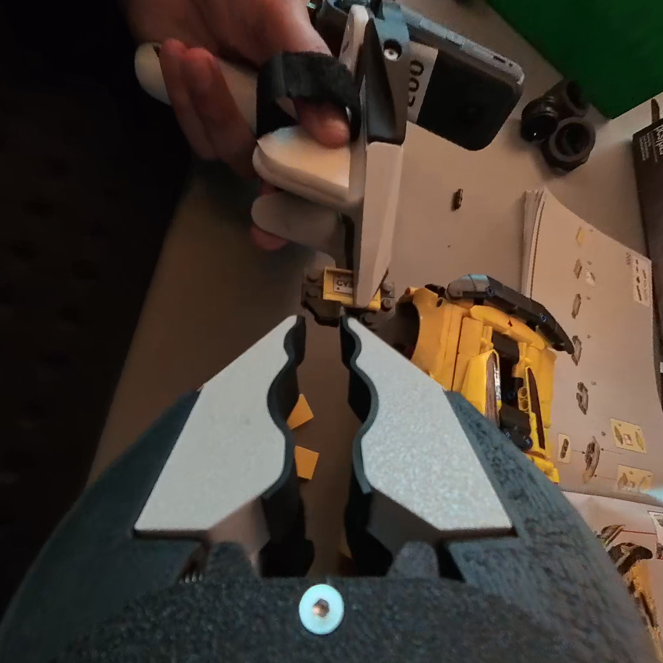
| measured depth of the spot at <523, 447> | 19.8 centimetres |
| measured depth of the spot at <250, 189> | 23.7 centimetres |
| measured depth of the spot at <377, 429> | 8.2 centimetres |
| measured depth of the spot at <36, 30> | 18.4 centimetres |
| measured depth of the spot at <26, 455> | 14.4 centimetres |
| measured depth of the spot at <275, 411> | 9.1 centimetres |
| Euclidean distance the spot at <36, 30> to the spot at <26, 455> | 19.8 centimetres |
